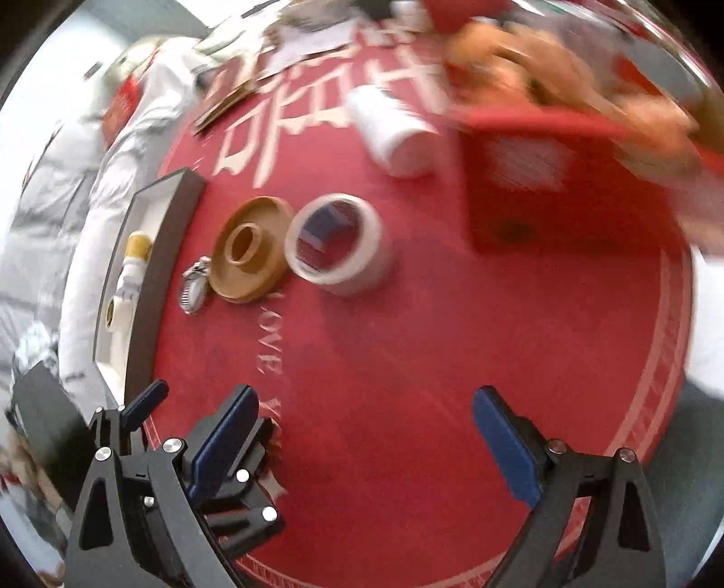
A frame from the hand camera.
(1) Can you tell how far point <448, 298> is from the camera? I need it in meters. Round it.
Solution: I'd estimate 0.14 meters.
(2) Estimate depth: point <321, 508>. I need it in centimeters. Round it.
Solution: 14 centimeters.
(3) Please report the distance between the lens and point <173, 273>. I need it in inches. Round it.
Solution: The depth is 10 inches.
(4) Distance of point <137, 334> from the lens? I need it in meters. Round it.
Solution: Looks like 0.22 meters.
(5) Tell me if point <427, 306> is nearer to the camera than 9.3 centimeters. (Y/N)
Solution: N.
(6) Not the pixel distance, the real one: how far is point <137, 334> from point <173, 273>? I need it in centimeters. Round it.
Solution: Close to 8 centimeters.
